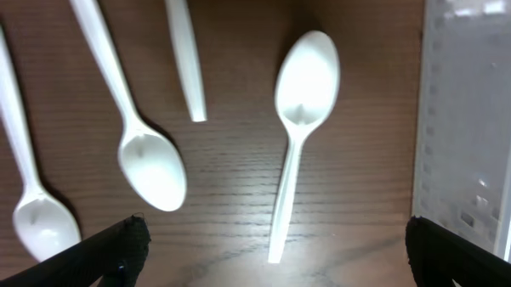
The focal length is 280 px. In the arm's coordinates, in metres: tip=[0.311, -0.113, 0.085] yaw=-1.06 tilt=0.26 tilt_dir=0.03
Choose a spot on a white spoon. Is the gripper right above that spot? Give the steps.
White spoon: at (44, 222)
Spot straight below the gripper: (255, 152)
Offset right in the picture ~ -0.138 m
Offset up in the picture ~ -0.043 m
Picture right, in the arm's axes = (cos(yaw), sin(yaw)) = (cos(-1.06), sin(-1.06)) = (0.489, -0.872)
Picture up, in the arm's axes = (-sin(yaw), cos(yaw)) = (0.872, 0.489)
Move = offset right * picture right + offset up * picture up = -0.138 * (0.489, -0.872) + (-0.043) * (0.872, 0.489) = (-0.105, 0.099) m
New position = tip + move = (0.311, -0.113) + (-0.105, 0.099) = (0.206, -0.014) m
Distance to move = sqrt((-0.105)**2 + 0.099**2) = 0.144 m
Lined up (within 0.02 m)? 0.144 >= 0.02, so no
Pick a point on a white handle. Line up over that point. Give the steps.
White handle: at (287, 183)
Spot straight below the gripper: (255, 152)
Offset right in the picture ~ 0.024 m
Offset up in the picture ~ -0.023 m
Picture right, in the arm's axes = (cos(yaw), sin(yaw)) = (cos(-1.06), sin(-1.06)) = (0.489, -0.872)
Picture up, in the arm's axes = (-sin(yaw), cos(yaw)) = (0.872, 0.489)
Move = offset right * picture right + offset up * picture up = 0.024 * (0.489, -0.872) + (-0.023) * (0.872, 0.489) = (-0.008, -0.032) m
New position = tip + move = (0.311, -0.113) + (-0.008, -0.032) = (0.303, -0.145) m
Distance to move = sqrt((-0.008)**2 + (-0.032)**2) = 0.033 m
Lined up before the move (within 0.02 m)? 0.033 >= 0.02, so no
